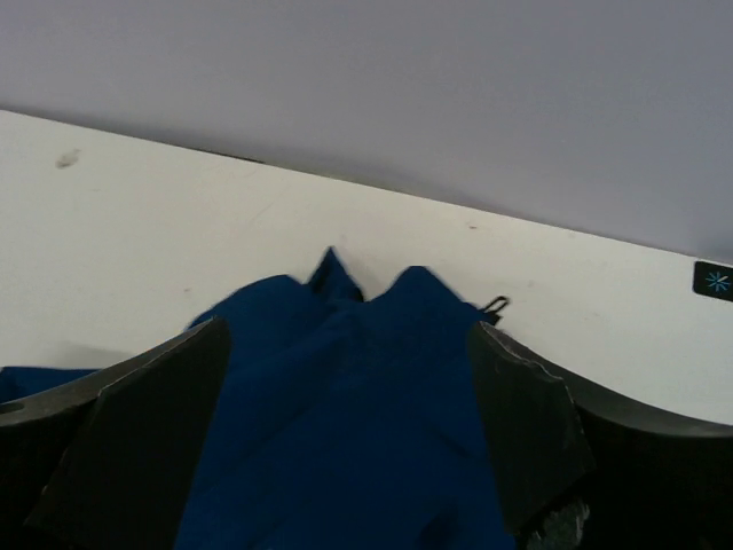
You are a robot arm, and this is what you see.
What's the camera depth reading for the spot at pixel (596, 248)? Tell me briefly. Roughly 44.4 cm.
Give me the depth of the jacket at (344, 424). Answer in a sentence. I'd say 33.9 cm.
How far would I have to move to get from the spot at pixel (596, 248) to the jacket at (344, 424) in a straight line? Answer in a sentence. It comes to 30.2 cm.
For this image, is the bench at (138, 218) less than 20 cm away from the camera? no
